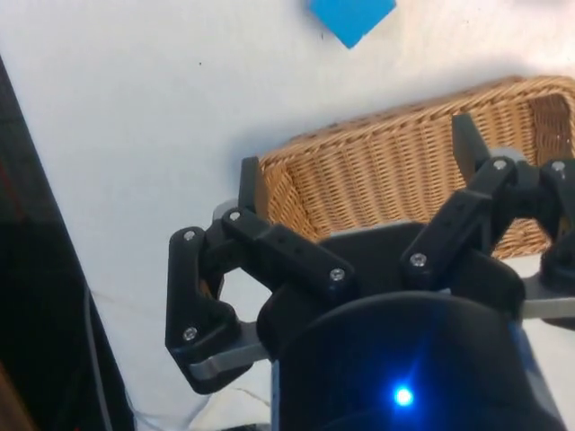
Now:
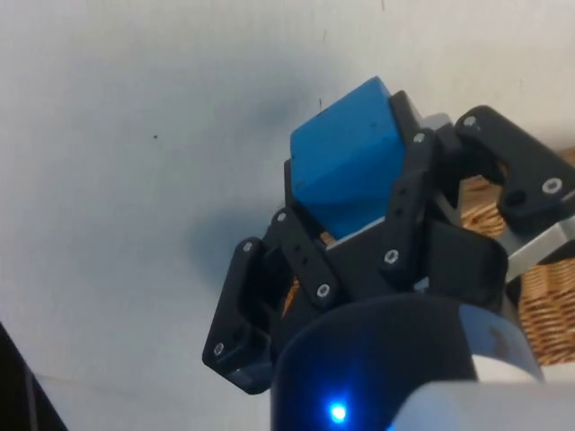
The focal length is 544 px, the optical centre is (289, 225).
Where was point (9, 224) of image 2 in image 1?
[85, 137]
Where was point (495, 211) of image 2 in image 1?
[446, 110]
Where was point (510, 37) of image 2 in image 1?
out of view
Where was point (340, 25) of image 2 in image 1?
out of view
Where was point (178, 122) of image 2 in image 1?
[217, 52]
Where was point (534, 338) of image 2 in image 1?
hidden
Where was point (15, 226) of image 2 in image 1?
[90, 140]
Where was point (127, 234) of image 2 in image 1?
[173, 149]
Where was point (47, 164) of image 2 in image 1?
[119, 86]
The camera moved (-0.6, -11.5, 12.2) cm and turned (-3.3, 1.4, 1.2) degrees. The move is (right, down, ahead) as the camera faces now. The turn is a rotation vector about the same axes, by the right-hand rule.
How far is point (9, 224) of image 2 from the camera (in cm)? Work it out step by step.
In image 1: (85, 137)
Lens distortion: small
Corrected for the turn = (85, 137) rotated by (3.3, -1.4, -1.2) degrees = (65, 108)
Shift in y = 108 - 224 = -116 px
Pixels from centre = 108 - 225 = -117 px
Depth = (focal length * move down - pixels from centre * move ahead) / shift = (544 * (-11.5) - (-117) * 12.2) / (-116) = (-6256 - (-1427.4)) / (-116) = -4828.6 / (-116) = 41.6 cm
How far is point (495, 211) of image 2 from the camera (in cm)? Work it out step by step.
In image 1: (446, 110)
Lens distortion: small
Corrected for the turn = (446, 110) rotated by (3.3, -1.4, -1.2) degrees = (431, 75)
Shift in y = 75 - 211 = -136 px
Pixels from centre = 75 - 225 = -150 px
Depth = (focal length * move down - pixels from centre * move ahead) / shift = (544 * (-11.5) - (-150) * 12.2) / (-136) = (-6256 - (-1830)) / (-136) = -4426 / (-136) = 32.5 cm
